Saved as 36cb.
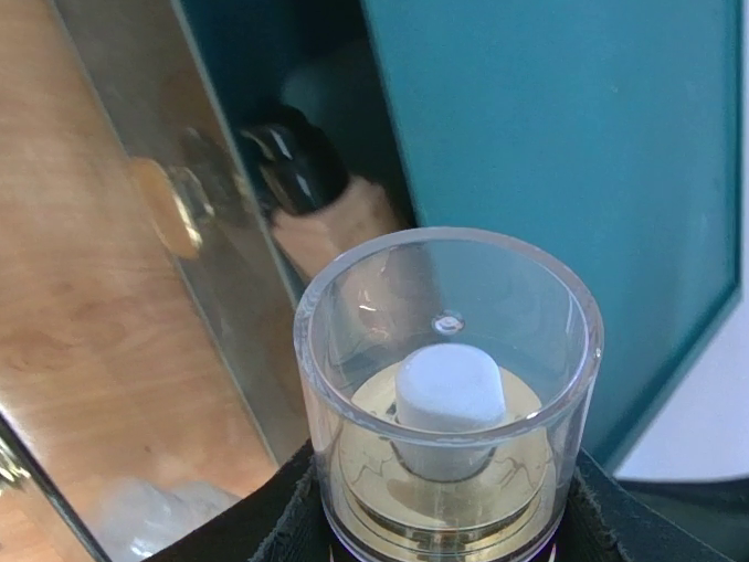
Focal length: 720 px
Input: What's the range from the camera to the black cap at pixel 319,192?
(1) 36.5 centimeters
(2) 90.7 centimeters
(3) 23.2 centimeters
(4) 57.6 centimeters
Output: 3
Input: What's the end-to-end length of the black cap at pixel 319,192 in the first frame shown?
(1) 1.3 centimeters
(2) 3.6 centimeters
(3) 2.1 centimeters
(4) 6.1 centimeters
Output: 2
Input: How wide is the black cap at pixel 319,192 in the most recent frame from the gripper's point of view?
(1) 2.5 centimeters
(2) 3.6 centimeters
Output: 1
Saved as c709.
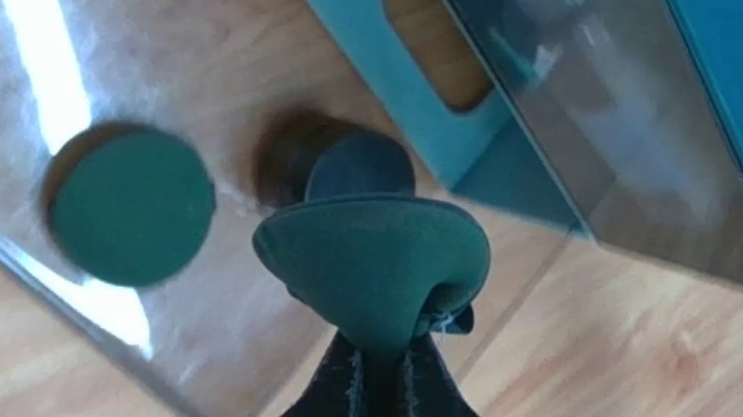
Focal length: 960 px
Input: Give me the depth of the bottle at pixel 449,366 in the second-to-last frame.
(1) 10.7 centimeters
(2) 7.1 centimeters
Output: 1
